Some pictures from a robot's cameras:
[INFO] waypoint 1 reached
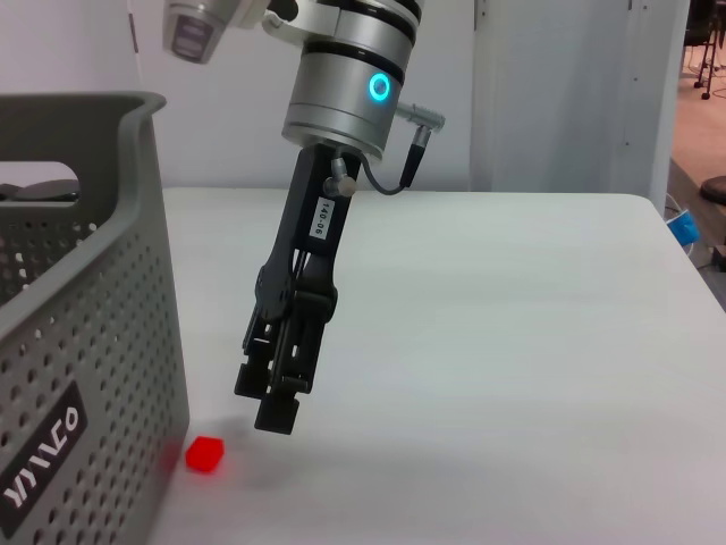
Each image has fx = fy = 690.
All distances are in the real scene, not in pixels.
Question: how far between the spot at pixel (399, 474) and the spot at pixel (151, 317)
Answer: 0.154 m

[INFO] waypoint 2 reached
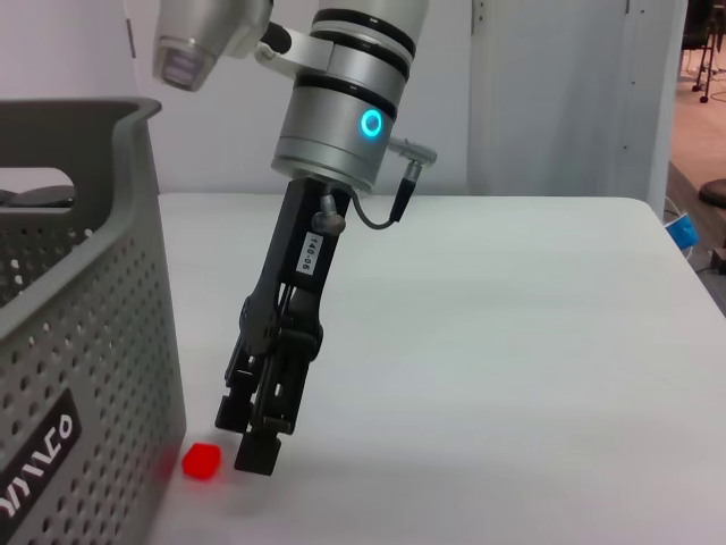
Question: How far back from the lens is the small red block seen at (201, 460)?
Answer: 0.378 m

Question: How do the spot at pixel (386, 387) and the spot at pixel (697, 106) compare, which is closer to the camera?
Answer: The spot at pixel (386, 387)

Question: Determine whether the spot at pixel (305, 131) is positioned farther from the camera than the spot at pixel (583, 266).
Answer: Nope

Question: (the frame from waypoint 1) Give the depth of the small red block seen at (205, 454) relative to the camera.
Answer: 0.380 m

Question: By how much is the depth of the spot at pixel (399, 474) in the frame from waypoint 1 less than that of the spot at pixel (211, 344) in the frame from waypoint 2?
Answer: 0.140 m

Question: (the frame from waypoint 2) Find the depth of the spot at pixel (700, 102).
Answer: 4.572 m

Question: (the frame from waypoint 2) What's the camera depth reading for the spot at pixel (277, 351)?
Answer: 0.341 m

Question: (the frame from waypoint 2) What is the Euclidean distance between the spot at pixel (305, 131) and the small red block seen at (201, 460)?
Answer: 0.186 m

